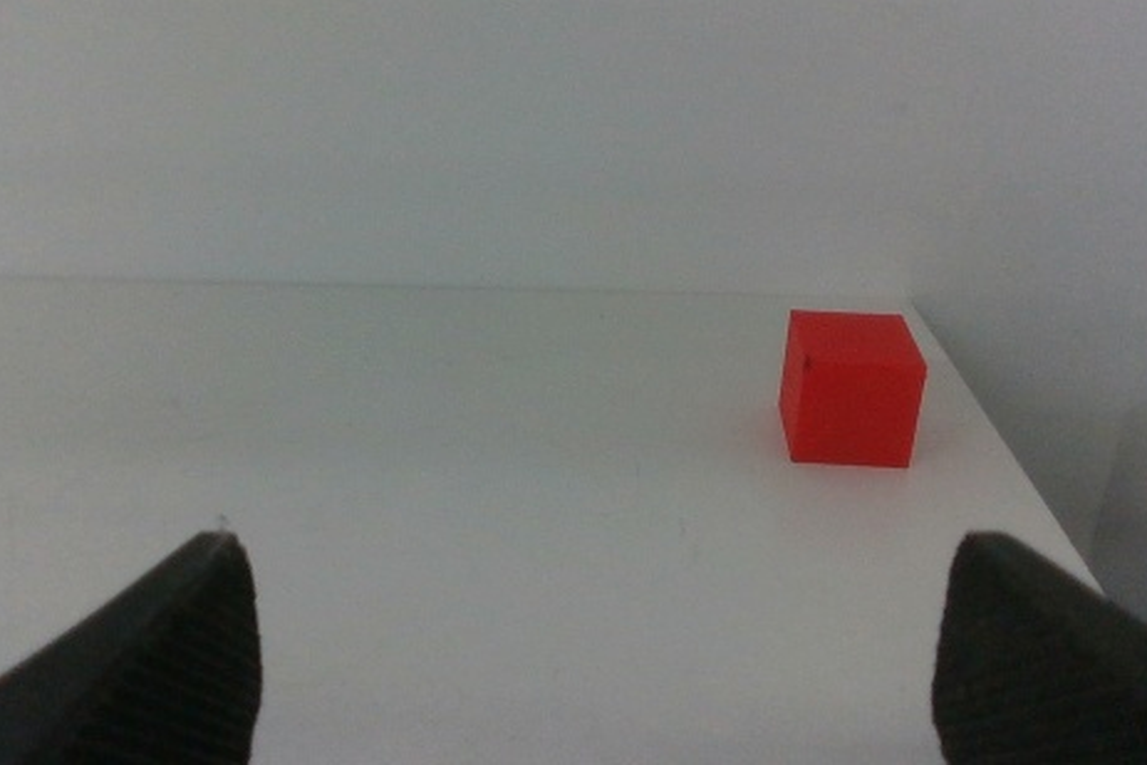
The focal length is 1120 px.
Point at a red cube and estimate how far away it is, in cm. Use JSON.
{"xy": [850, 360], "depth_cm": 47.4}
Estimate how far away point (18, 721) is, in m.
0.078
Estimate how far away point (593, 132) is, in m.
0.609
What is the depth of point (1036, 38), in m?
0.589
